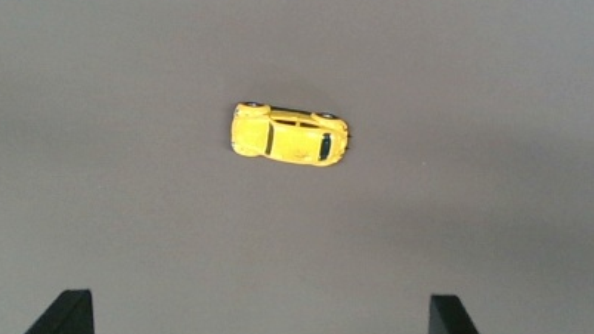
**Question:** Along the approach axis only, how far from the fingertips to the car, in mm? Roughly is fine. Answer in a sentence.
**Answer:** In the gripper's forward direction, the gap from the tips to the car measures 342 mm.

